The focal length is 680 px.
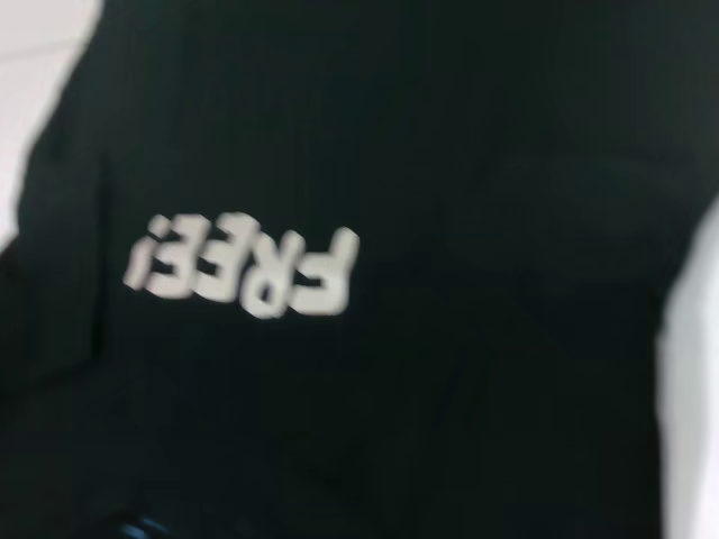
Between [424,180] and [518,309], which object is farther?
[424,180]

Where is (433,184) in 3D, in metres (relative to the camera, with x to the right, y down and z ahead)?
(0.034, -0.044, 0.340)

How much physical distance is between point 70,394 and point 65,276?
3.41 inches

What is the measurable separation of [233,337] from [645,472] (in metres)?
0.218

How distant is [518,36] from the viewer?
344 mm

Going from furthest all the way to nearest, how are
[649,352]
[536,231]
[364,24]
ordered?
[364,24]
[536,231]
[649,352]

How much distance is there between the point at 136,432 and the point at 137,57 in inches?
11.44

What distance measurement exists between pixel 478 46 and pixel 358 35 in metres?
0.083

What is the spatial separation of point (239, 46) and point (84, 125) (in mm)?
151

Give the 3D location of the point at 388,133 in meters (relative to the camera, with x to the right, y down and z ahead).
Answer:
(0.012, -0.075, 0.366)

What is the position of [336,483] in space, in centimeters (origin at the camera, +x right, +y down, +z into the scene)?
(-1.3, 9.6, 31.2)

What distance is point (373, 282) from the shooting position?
33.8 centimetres

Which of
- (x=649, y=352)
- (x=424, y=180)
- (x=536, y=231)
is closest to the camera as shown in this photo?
(x=649, y=352)

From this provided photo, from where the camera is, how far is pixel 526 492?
10.53 inches

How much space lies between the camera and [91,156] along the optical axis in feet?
1.659

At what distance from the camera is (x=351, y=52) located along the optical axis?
1.323ft

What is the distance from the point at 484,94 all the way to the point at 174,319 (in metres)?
0.217

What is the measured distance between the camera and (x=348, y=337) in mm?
335

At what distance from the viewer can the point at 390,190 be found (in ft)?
1.157

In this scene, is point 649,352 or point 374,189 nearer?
point 649,352

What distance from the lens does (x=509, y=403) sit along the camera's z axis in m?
0.282

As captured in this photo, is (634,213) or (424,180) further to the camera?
(424,180)

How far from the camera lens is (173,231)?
43.2 centimetres
